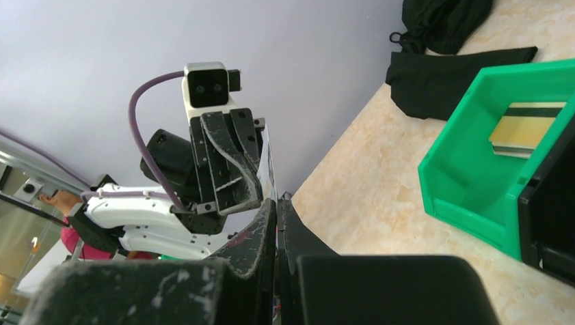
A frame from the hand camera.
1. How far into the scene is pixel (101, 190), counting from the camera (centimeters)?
47.9 centimeters.
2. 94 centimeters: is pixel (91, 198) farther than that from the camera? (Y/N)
N.
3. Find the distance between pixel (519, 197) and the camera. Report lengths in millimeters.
236 millimeters.
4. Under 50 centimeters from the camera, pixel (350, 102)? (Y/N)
N.
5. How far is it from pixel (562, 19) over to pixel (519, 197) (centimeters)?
31.8 centimeters.
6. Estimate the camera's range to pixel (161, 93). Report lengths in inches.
28.1 inches.
